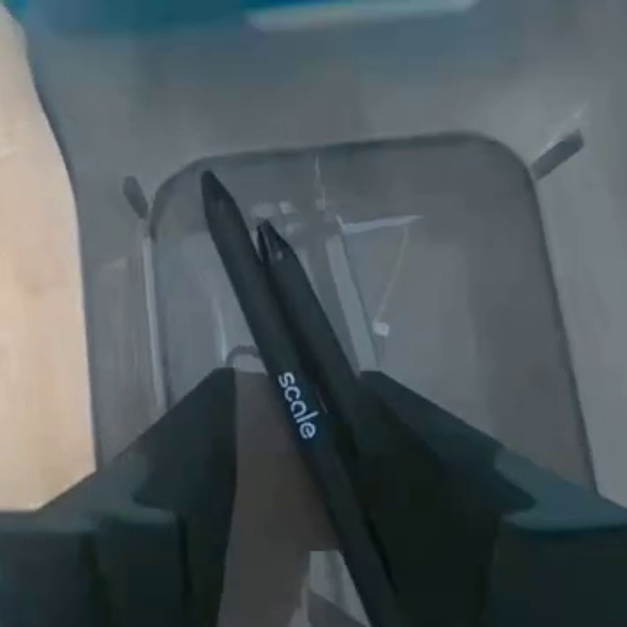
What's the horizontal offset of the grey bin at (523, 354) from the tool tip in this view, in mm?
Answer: right by 70
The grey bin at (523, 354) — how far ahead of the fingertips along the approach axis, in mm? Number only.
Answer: 51
